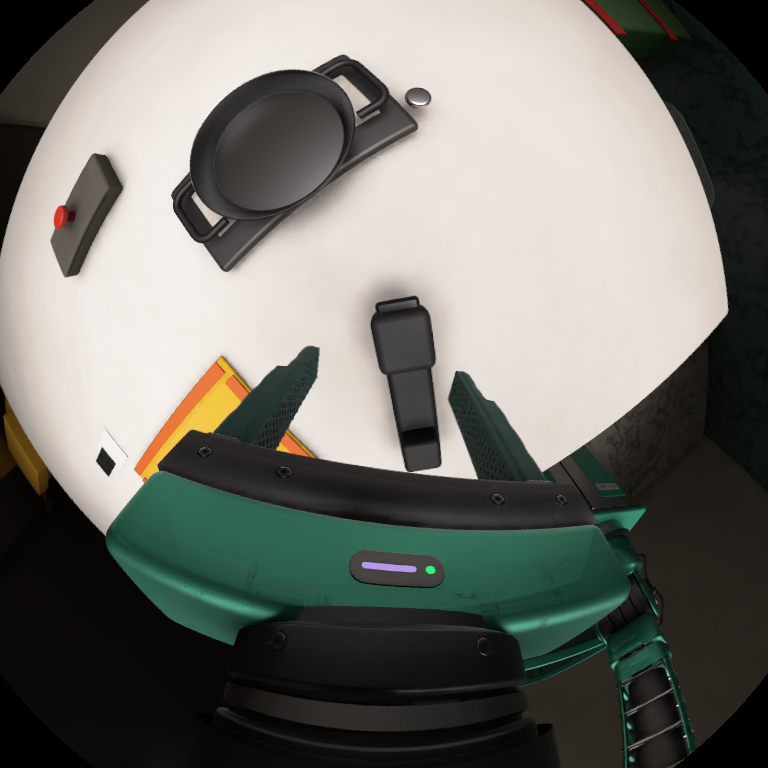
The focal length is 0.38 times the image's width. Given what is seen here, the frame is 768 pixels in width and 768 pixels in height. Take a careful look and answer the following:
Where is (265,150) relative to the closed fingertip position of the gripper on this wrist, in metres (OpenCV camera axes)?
(-0.119, -0.225, -0.003)

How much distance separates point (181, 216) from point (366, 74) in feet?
0.757

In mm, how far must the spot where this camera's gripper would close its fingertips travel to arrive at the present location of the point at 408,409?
113

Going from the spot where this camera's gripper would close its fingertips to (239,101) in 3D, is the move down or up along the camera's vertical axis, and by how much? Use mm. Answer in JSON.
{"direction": "up", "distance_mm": 283}

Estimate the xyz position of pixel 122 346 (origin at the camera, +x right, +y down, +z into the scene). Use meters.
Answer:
(-0.403, -0.058, 0.316)

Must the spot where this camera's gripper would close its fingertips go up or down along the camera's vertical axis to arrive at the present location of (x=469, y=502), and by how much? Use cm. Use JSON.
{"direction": "down", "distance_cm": 3.9}

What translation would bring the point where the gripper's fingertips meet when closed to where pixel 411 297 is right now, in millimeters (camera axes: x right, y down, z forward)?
(23, -68, 37)

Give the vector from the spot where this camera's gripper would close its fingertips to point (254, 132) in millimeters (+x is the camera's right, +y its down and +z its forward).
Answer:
(-133, -249, -13)

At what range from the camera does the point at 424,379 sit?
29.8cm

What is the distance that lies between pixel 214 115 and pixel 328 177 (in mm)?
159

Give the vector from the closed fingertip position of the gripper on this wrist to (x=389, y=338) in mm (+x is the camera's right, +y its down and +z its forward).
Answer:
(3, -31, 32)

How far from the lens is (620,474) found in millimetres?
1394

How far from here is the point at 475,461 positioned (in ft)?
0.460

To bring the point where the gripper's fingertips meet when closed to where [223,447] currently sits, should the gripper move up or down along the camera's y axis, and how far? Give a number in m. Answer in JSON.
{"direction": "down", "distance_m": 0.025}

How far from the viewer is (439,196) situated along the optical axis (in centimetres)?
24.9

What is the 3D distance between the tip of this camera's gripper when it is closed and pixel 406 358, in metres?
0.045

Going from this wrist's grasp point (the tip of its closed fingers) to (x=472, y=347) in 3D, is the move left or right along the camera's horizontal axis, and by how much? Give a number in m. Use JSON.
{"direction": "right", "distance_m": 0.098}

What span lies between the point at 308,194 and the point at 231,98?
15.2cm

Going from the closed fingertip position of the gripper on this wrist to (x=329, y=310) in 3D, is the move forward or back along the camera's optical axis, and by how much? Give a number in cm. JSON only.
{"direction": "forward", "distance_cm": 9.2}

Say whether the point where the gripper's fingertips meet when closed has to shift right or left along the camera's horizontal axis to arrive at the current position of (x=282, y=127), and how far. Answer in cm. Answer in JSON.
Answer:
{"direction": "left", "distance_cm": 10.2}
